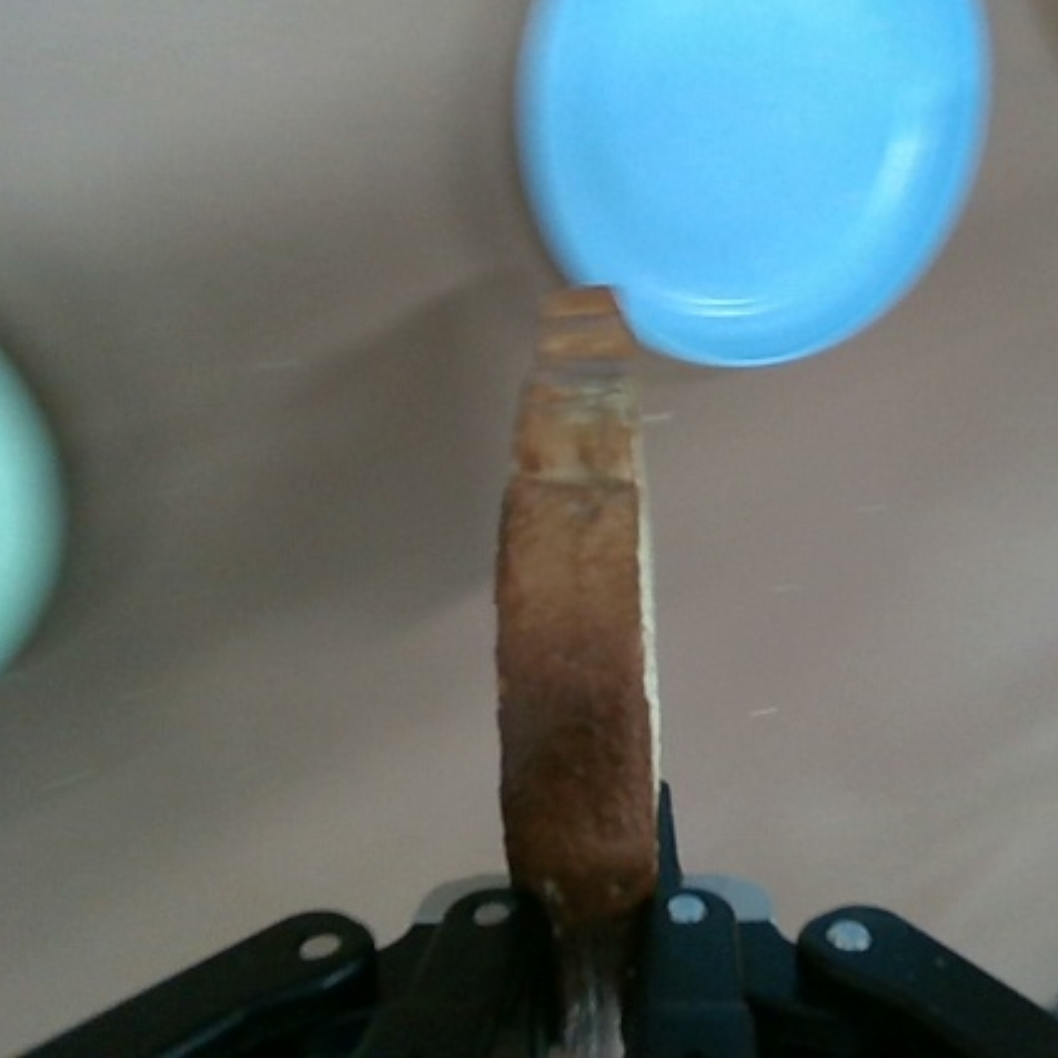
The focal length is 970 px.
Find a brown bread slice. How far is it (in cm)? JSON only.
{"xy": [577, 660], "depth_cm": 11.8}
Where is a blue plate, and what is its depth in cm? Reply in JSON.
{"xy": [757, 98], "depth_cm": 38.3}
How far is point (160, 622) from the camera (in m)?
0.374
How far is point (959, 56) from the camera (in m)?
0.406
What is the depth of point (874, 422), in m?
0.480
